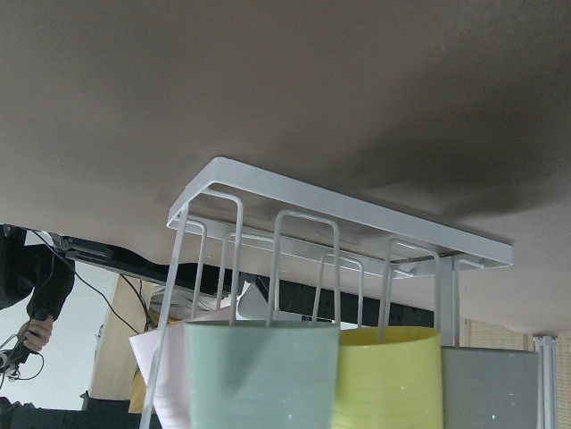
Can you tell me whether point 431,219 or point 418,143 is closer to the camera?
Answer: point 418,143
